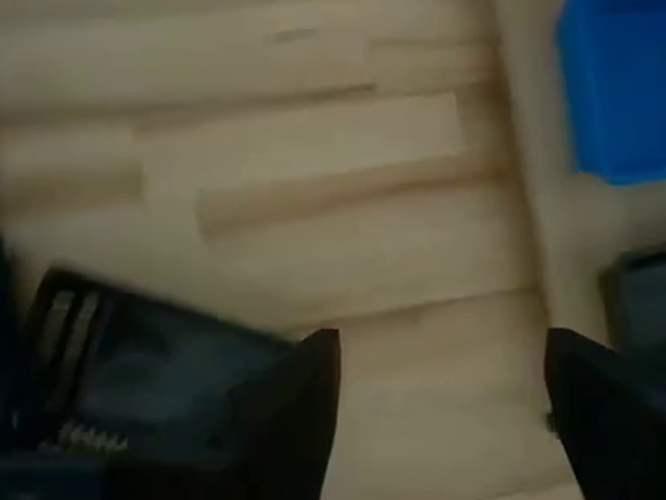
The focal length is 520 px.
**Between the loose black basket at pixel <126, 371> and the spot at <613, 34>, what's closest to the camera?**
the spot at <613, 34>

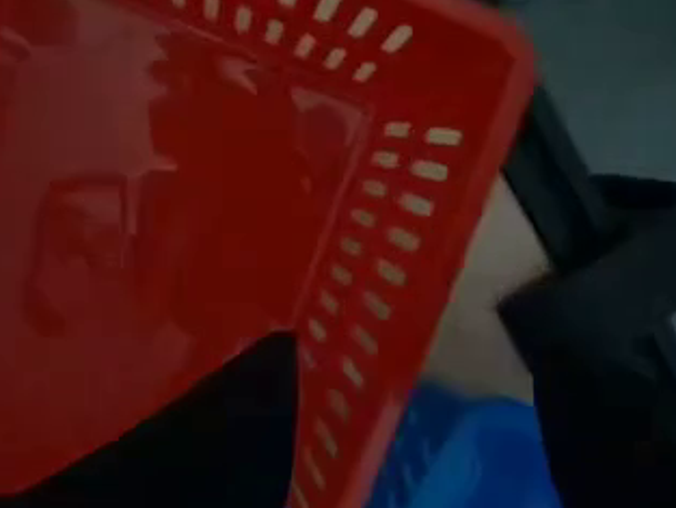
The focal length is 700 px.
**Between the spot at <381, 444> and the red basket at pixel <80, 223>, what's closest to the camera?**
the spot at <381, 444>

